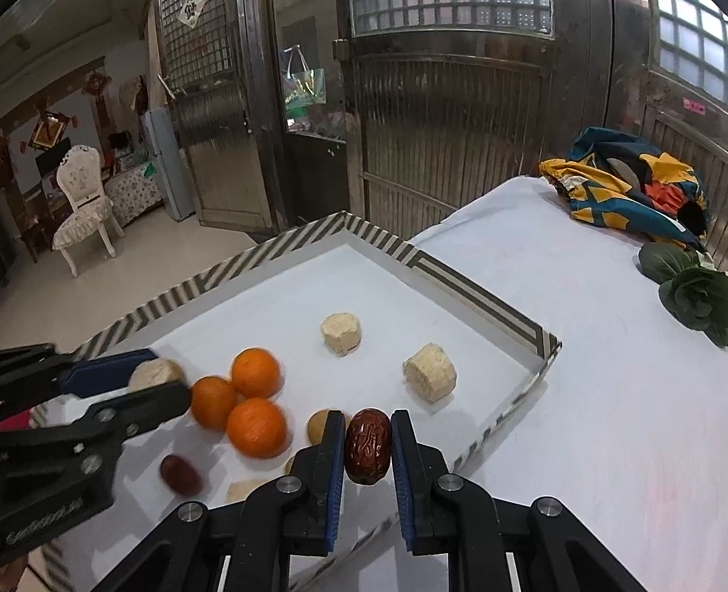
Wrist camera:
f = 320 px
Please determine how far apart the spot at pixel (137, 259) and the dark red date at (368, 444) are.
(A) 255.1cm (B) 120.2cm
A
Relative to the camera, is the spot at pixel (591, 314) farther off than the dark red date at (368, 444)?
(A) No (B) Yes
B
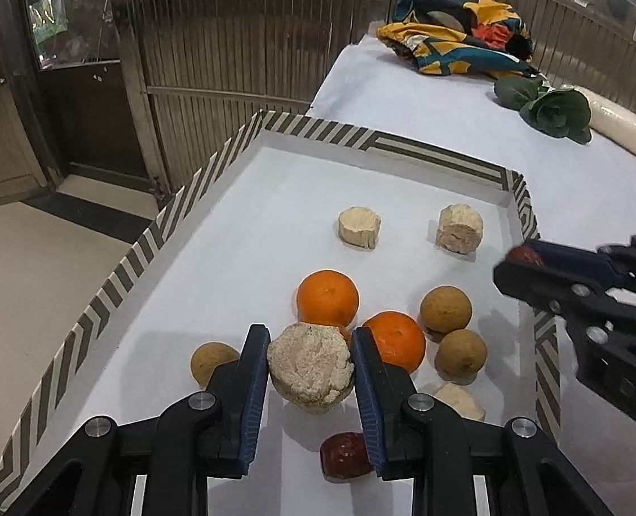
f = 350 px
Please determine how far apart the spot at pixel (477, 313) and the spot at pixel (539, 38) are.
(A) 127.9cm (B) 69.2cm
B
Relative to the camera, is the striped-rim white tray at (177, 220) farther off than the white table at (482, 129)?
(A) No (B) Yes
A
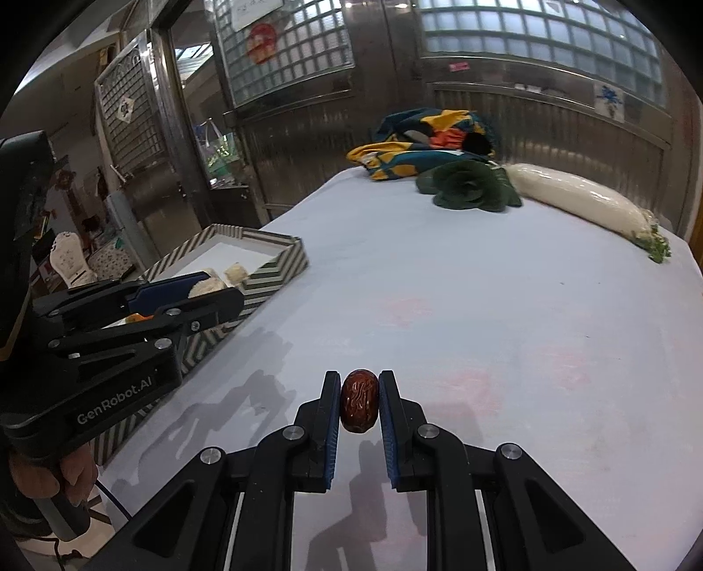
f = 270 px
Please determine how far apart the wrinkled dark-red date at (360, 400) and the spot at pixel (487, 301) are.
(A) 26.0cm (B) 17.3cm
B
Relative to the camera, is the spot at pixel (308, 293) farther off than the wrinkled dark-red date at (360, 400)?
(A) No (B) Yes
B
